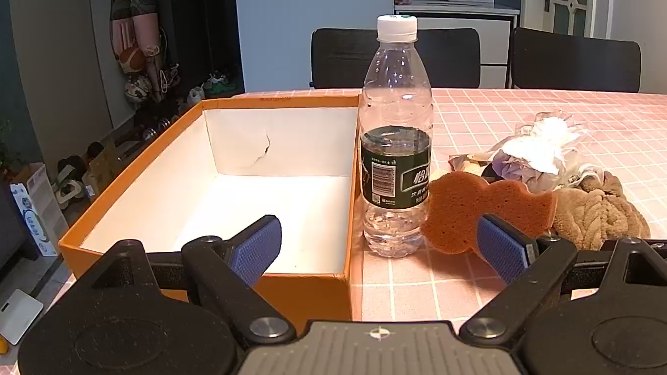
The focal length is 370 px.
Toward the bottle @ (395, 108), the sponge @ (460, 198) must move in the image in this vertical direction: up.
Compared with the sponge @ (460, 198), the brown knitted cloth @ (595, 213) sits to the right in the photo.
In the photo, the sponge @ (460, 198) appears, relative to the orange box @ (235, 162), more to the right.
